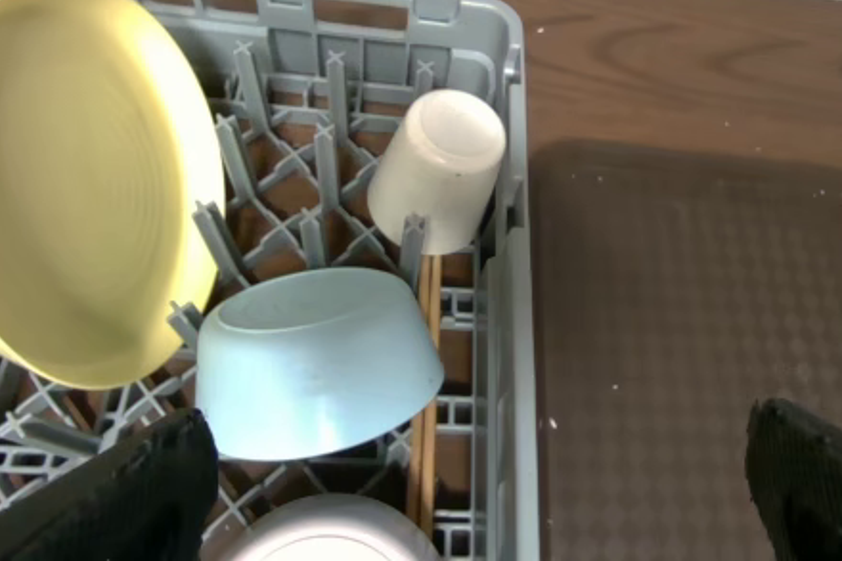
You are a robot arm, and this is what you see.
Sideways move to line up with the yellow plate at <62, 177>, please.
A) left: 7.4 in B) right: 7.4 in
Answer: A
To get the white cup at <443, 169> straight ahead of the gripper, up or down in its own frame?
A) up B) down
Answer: B
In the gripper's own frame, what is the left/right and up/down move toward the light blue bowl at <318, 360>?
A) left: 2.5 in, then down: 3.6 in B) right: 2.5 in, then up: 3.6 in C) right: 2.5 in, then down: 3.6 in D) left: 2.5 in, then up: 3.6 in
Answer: A
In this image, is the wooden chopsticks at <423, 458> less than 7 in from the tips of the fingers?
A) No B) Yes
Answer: A
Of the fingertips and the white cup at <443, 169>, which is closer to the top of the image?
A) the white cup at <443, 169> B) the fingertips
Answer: A
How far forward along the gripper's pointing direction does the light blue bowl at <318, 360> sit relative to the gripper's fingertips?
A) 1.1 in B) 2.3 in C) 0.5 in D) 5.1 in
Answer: D
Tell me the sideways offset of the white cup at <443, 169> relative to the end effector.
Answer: left: 0.6 in
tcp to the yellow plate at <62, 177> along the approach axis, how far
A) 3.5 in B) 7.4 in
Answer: B
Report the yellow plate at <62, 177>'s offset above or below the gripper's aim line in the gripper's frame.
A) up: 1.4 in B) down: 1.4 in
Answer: B
